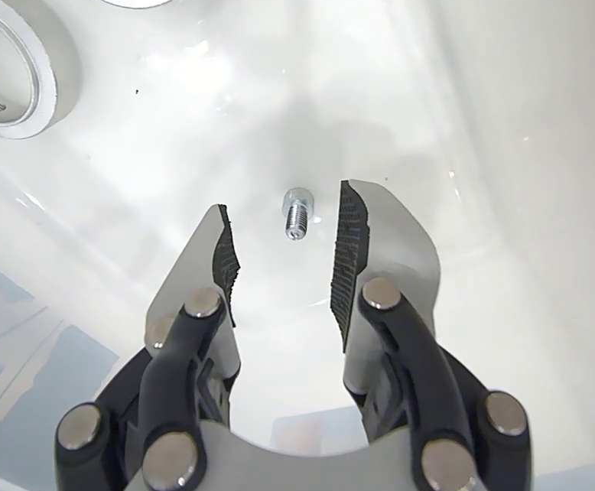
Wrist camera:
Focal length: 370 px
**Tell me how far into the scene the spot at column 328, row 15 sits, measured from the camera.
(1) 10.3 cm (2) 20.2 cm (3) 2.7 cm (4) 5.2 cm**
(1) 10.3 cm

**camera distance: the spot at column 79, row 1 less than the spot at column 328, row 287?
(1) No (2) Yes**
(2) Yes

**Check: the spot at column 493, row 443 nearer than 12 cm to camera?
(1) Yes (2) No**
(1) Yes

**Depth ordering question: the spot at column 251, row 116 in front of the spot at column 64, row 159 relative to the camera?
(1) No (2) Yes**
(2) Yes

**Under 40 cm from the camera, the small bolt at pixel column 295, row 216?
(1) Yes (2) No**
(1) Yes

**How much distance separates the camera from the spot at column 65, row 98?
(1) 12.1 cm (2) 27.3 cm (3) 18.1 cm (4) 41.0 cm**
(1) 12.1 cm

**how far apart the small bolt at pixel column 295, row 216 and the spot at column 493, row 443
(1) 3.0 cm (2) 9.9 cm (3) 5.5 cm**
(2) 9.9 cm

